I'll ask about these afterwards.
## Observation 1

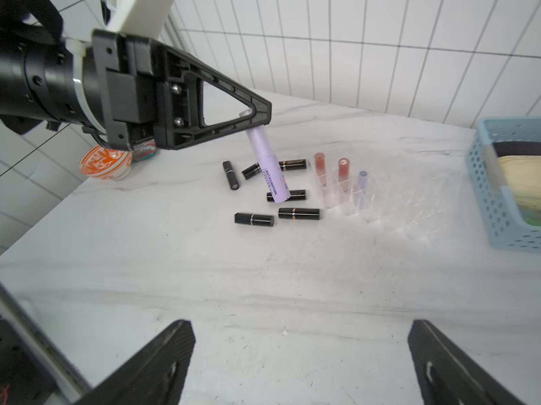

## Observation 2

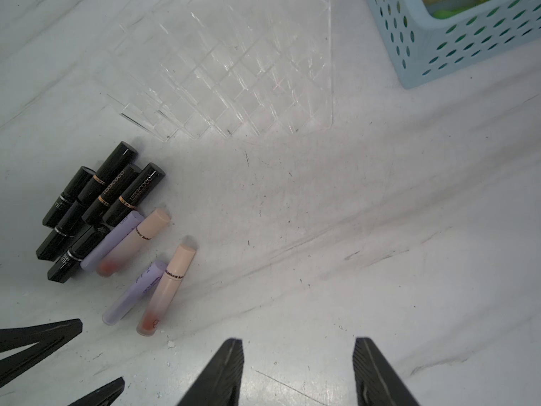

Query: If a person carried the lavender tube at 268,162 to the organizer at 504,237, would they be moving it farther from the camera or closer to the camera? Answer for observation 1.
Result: farther
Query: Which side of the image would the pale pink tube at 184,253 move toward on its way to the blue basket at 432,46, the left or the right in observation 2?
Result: right
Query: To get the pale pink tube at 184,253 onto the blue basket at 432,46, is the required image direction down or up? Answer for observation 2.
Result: up
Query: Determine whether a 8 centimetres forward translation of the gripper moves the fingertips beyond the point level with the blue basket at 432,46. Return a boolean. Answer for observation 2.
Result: false
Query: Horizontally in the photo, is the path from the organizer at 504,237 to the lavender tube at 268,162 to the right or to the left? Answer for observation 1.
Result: left
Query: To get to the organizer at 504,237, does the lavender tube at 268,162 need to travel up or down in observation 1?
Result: down
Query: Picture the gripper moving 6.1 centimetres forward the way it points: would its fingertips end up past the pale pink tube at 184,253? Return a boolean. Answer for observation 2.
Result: false
